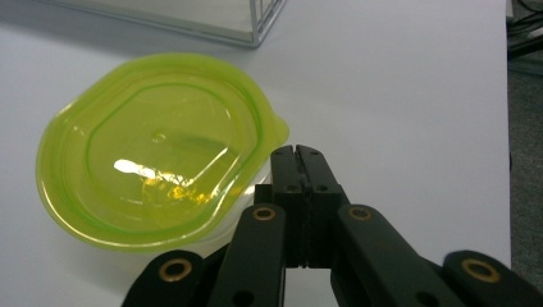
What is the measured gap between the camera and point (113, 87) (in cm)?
18.6

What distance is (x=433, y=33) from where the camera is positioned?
24.5cm

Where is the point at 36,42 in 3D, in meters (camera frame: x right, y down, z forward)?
(-0.226, -0.107, 0.267)

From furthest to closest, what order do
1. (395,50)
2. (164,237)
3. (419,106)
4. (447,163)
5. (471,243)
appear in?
(395,50) → (419,106) → (447,163) → (471,243) → (164,237)

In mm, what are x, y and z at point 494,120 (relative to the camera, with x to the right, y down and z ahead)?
(161, -23, 199)

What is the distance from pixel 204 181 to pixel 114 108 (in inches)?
3.27

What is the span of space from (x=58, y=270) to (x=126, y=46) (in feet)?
0.637

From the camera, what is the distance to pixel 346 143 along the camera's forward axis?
0.640ft

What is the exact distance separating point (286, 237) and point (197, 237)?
0.085 metres

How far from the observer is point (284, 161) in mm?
97

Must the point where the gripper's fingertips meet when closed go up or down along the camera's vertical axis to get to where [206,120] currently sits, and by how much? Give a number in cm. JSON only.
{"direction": "up", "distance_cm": 2.7}

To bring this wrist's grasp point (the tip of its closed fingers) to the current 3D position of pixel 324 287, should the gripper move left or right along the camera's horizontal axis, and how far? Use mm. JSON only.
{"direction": "right", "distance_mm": 21}

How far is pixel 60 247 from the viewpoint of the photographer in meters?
0.170

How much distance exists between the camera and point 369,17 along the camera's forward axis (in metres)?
0.259

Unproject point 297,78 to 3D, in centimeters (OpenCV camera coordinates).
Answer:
(2.2, -6.1, 22.8)

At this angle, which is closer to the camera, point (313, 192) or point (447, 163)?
point (313, 192)

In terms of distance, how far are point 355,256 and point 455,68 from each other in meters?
0.230

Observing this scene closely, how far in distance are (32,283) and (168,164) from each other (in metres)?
0.104

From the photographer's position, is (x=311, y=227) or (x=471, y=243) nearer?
(x=311, y=227)

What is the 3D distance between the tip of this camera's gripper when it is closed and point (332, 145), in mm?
90

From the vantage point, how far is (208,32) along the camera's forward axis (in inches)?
9.83

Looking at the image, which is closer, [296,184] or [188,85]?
[296,184]

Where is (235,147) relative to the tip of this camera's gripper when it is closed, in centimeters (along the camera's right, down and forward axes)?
(-3.0, -1.0, 5.4)

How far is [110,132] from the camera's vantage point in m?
0.176

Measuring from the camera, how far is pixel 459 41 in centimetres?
23.9

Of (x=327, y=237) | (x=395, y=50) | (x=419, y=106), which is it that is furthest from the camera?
(x=395, y=50)

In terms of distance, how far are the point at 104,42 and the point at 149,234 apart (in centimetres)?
21.6
